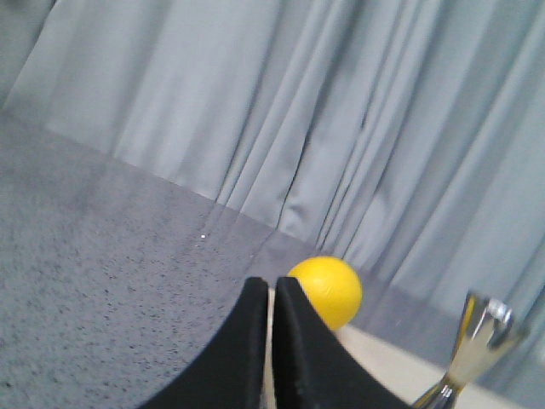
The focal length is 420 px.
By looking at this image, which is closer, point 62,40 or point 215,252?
point 215,252

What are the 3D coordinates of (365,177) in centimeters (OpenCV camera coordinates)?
(17.0, -1.8, 77.1)

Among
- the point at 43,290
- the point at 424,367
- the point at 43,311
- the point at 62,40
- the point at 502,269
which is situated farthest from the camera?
the point at 502,269

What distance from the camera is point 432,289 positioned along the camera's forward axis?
0.862 meters

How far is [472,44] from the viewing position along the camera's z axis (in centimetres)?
74.0

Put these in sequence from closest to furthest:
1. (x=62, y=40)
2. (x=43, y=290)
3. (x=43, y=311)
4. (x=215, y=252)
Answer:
1. (x=43, y=311)
2. (x=43, y=290)
3. (x=215, y=252)
4. (x=62, y=40)

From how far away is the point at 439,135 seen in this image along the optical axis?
768 millimetres

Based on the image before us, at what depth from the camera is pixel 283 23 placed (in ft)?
2.358

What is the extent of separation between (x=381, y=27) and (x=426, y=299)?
529 mm

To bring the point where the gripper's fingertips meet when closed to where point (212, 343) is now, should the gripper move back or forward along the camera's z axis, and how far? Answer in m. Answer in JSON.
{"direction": "back", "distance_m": 0.037}

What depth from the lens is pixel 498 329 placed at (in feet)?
0.957

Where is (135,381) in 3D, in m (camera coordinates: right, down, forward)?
(-0.085, 0.121, 0.264)

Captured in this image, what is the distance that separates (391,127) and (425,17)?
0.190 m

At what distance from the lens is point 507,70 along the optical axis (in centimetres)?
76.9

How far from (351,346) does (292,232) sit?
0.383 metres

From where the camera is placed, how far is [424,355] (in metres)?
0.550

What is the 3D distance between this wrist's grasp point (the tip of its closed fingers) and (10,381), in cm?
18.6

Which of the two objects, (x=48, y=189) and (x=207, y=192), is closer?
(x=48, y=189)

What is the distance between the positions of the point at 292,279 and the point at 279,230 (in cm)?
67.4

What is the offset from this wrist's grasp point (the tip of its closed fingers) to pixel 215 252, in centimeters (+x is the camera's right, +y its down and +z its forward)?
(-7.3, 4.9, 41.1)

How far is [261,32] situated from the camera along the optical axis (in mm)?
699

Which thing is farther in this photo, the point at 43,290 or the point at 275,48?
the point at 275,48

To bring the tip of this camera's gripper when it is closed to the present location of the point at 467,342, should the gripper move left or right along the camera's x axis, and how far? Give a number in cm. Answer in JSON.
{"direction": "right", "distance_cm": 14.0}

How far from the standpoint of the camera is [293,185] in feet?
2.583

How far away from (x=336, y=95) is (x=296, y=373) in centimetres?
72.6

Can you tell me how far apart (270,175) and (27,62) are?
42.7cm

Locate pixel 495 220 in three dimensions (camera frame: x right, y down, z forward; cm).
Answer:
(44.6, 6.6, 85.1)
